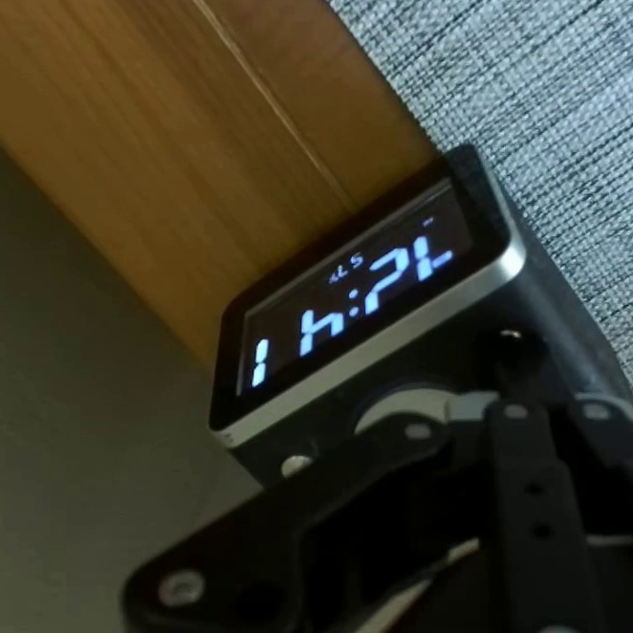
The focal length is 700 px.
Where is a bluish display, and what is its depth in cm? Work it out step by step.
Location: (402, 251)
Edges: (243, 357), (461, 214)
Apparent span = sqrt((461 - 243)^2 + (357 - 214)^2) = 261 px
Actual span: about 7.8 cm
Depth = focal length * actual span / apparent span = 700 * 7.8 / 261 = 20.9 cm
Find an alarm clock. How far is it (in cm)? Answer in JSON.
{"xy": [355, 330], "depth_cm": 18.8}
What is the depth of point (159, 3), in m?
0.201
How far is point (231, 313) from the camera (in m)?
0.234
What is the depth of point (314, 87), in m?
0.211
